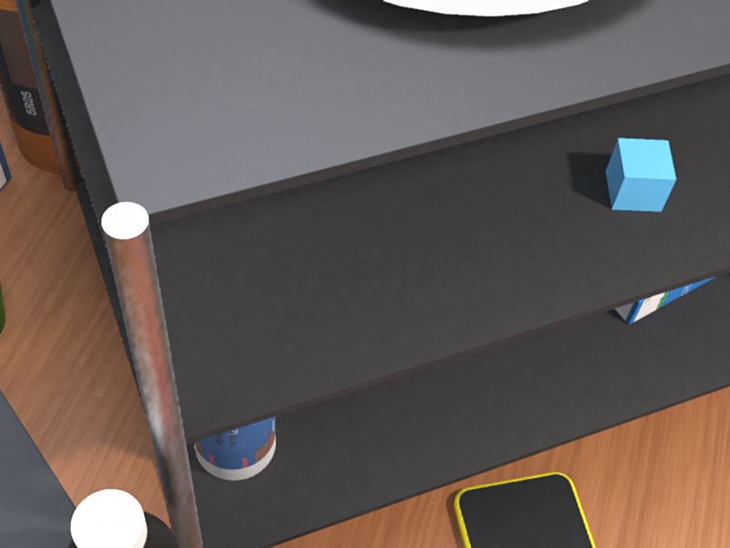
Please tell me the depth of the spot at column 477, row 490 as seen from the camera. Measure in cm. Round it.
It's 64 cm away.
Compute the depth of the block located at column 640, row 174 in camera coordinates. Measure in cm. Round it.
About 54 cm.
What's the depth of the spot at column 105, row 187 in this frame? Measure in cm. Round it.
55 cm.
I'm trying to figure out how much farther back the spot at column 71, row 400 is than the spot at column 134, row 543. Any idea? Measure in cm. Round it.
Depth difference is 21 cm.
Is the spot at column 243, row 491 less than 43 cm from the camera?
no
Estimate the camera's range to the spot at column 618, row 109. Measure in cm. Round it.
About 61 cm from the camera.
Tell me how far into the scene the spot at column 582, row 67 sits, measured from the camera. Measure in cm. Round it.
It's roughly 39 cm from the lens.
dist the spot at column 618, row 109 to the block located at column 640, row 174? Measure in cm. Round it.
They're about 8 cm apart.
